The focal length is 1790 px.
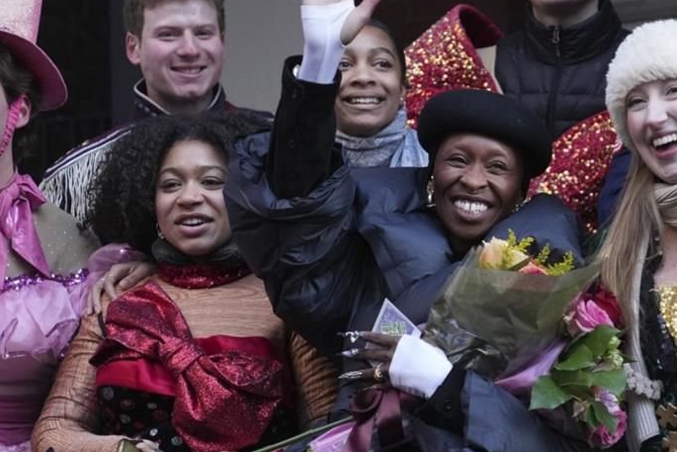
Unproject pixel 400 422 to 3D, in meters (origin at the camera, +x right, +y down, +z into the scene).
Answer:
(0.14, 0.45, 4.15)

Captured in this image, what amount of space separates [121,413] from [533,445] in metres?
1.16

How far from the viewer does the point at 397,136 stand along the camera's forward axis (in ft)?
17.2

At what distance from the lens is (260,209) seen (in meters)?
4.29

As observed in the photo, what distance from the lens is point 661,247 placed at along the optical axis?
4.36m

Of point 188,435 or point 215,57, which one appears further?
point 215,57

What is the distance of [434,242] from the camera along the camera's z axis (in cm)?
440

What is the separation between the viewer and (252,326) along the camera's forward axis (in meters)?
4.68

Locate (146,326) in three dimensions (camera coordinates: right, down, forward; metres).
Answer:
(-0.49, 0.26, 4.59)

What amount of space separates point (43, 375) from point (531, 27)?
5.67ft

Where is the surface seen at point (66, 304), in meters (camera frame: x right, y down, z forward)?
(-0.74, 0.21, 4.92)

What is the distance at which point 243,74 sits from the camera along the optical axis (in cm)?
753

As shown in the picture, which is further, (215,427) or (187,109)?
(187,109)

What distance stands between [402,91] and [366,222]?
3.46ft

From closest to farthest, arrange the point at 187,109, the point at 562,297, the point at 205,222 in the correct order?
the point at 562,297 < the point at 205,222 < the point at 187,109

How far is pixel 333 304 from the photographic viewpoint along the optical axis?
4393mm

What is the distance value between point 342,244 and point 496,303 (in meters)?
0.52

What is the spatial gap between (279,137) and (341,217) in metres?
0.25

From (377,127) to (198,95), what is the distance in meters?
0.71

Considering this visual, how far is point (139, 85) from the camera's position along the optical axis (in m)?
5.86

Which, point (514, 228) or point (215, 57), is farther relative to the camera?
point (215, 57)

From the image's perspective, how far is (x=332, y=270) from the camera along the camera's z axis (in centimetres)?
440

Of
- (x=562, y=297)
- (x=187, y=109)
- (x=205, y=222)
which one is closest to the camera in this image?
(x=562, y=297)
